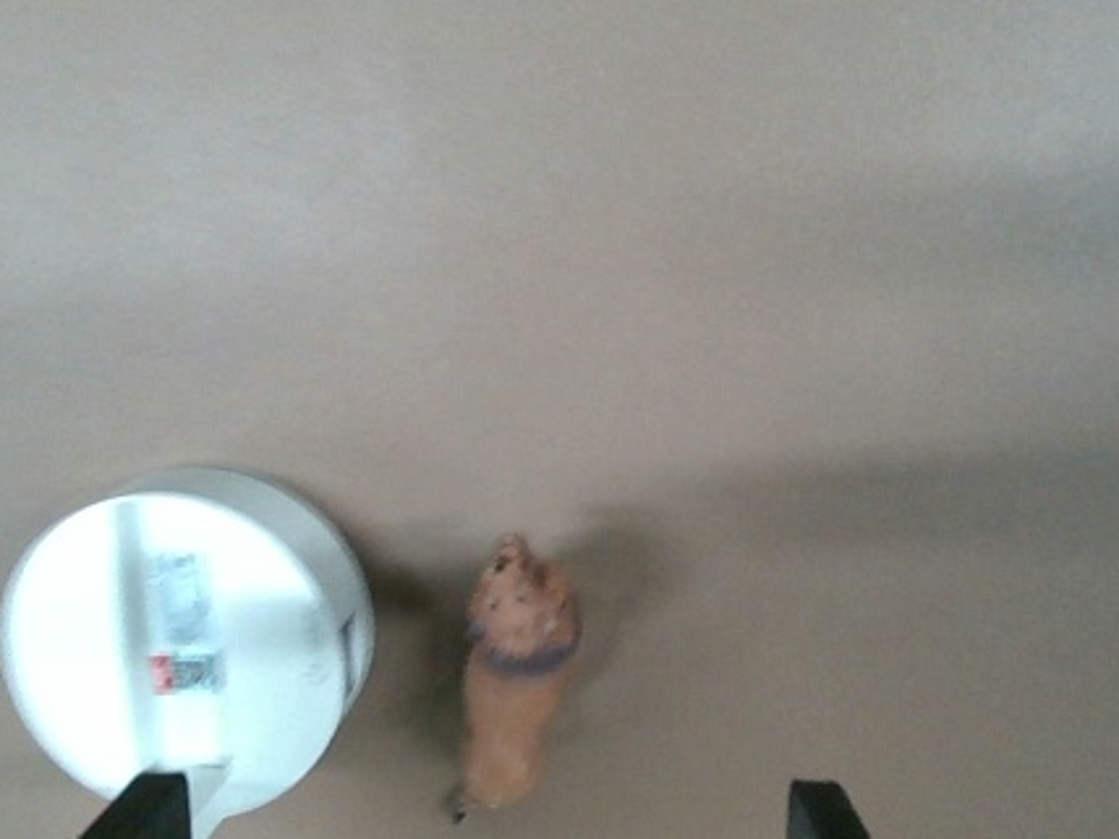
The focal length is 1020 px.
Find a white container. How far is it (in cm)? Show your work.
Location: (189, 628)
Edges: (32, 549), (338, 726)
Apparent size = sqrt((338 - 32)^2 + (726 - 549)^2) = 354 px
Real size ≈ 11.7 cm
Depth = focal length * real size / apparent size = 1020 * 11.7 / 354 = 33.7 cm
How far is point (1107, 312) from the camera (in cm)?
31.7
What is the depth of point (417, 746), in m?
0.373
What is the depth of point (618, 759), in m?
0.368
